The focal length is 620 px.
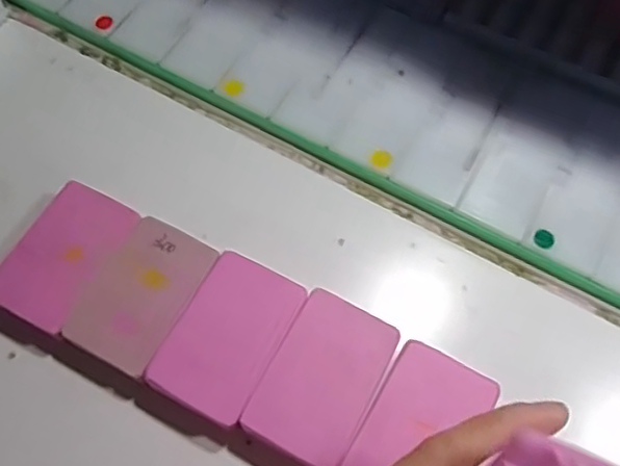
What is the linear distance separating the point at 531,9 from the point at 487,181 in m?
0.141

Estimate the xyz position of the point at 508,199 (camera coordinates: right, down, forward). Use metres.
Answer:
(0.106, -0.018, 0.331)

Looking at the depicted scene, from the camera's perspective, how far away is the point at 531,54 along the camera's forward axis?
378mm

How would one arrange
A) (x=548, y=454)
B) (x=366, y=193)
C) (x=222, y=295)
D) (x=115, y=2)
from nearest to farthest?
(x=548, y=454) < (x=222, y=295) < (x=366, y=193) < (x=115, y=2)

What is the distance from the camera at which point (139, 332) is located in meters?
0.285

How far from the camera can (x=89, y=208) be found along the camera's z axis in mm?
310

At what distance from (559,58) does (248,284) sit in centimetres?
23.9

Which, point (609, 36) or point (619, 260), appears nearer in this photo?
point (619, 260)

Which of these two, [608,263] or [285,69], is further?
[285,69]

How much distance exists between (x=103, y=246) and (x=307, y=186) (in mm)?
226

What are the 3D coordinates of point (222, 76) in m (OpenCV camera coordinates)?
(-0.051, -0.091, 0.362)

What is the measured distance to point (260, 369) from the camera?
278 mm

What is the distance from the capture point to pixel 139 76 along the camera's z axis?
372 millimetres

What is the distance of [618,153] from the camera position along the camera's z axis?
0.344 meters

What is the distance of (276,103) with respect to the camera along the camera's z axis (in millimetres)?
355

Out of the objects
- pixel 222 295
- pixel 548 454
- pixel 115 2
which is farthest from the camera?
pixel 115 2

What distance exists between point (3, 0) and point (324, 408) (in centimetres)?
30.7

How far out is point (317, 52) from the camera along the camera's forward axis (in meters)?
0.369

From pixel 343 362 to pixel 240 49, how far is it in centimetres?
20.0

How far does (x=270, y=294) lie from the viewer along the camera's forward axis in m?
0.294

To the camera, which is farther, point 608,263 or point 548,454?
point 608,263

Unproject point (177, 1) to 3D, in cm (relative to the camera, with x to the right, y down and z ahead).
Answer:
(-8.2, -14.3, 38.4)

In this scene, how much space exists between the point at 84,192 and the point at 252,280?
9.8cm
